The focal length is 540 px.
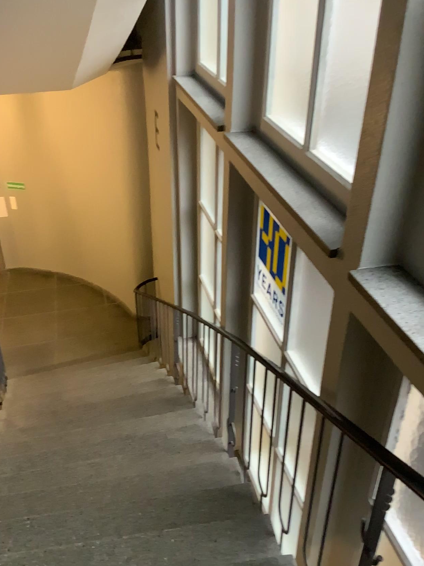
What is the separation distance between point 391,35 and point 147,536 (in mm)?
2312

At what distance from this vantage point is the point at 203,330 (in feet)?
14.1

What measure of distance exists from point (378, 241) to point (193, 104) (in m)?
2.73

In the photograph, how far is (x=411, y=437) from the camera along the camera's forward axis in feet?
7.47

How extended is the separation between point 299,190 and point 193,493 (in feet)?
5.59

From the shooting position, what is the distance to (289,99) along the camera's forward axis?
2809mm

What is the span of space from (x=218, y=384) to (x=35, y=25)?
9.22 feet

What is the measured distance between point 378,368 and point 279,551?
2.93ft

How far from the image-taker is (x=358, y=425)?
7.42ft

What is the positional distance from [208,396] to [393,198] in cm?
295

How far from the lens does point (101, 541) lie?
101 inches

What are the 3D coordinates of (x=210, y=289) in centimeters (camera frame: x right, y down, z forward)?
(-1, 5, 414)

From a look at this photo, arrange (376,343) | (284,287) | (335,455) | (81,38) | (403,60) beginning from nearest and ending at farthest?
(403,60) < (376,343) < (335,455) < (284,287) < (81,38)

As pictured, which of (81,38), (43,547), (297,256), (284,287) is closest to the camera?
(43,547)

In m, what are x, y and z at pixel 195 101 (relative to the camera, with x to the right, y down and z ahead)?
(-0.13, -1.40, 4.12)

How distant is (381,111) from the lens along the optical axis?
5.33 ft

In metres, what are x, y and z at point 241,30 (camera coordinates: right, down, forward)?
(0.16, -1.40, 2.94)

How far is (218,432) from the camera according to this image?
3865 mm

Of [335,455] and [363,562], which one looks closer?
[363,562]

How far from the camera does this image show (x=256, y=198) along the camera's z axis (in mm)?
3398

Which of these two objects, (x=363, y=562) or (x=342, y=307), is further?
(x=342, y=307)

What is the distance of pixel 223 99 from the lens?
3724 millimetres

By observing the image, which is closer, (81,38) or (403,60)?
(403,60)
